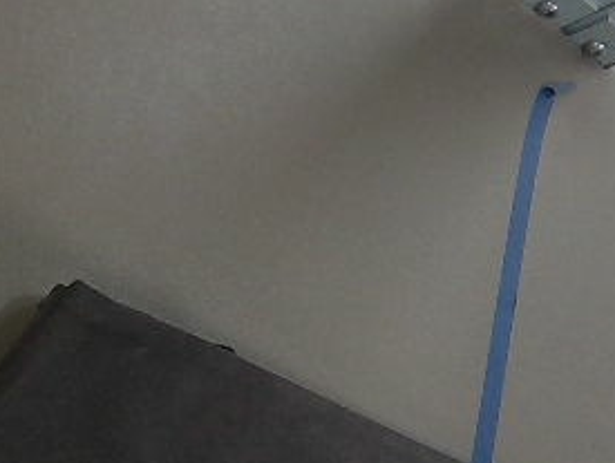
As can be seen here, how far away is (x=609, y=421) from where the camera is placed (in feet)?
1.459

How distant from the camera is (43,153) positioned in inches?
11.93

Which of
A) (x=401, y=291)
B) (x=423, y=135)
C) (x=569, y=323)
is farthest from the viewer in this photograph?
(x=569, y=323)

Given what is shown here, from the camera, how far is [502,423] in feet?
1.325

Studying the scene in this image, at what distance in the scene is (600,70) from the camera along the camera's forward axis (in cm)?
49.7

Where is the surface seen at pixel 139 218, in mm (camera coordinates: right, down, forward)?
(-52, -4, 320)

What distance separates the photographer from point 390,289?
0.383 meters

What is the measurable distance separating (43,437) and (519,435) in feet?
0.648

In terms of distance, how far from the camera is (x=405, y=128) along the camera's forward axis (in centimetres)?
40.7

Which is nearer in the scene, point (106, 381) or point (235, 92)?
point (106, 381)

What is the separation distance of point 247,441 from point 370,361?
6.2 cm

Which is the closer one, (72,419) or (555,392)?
(72,419)

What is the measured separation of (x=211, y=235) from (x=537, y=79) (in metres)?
0.196

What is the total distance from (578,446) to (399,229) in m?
0.116

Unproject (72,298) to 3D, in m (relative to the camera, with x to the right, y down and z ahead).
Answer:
(-0.068, 0.020, 0.296)

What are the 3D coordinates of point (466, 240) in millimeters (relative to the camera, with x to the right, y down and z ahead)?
(60, 3, 414)

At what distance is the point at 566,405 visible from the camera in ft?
1.410

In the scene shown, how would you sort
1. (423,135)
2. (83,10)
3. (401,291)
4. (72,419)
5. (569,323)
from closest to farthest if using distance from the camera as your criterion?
(72,419), (83,10), (401,291), (423,135), (569,323)

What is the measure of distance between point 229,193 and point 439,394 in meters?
0.110

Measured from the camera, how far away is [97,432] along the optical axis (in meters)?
0.293

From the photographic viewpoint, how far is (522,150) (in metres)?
0.449

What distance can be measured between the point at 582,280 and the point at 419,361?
0.106m

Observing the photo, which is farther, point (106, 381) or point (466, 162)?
point (466, 162)
